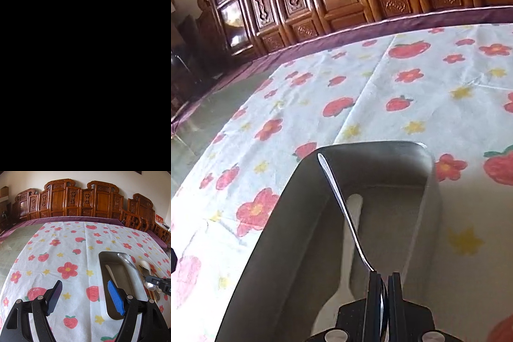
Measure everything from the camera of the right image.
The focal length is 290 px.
Question: Would you say the point at column 424, row 207 sits under 420mm away from the camera? (yes/no)
Answer: yes

Question: Would you say the point at column 301, row 44 sits under 2000mm away from the camera? (yes/no)
Answer: yes

Question: Would you say the point at column 341, row 49 sits under 1600mm away from the camera? (yes/no)
Answer: yes

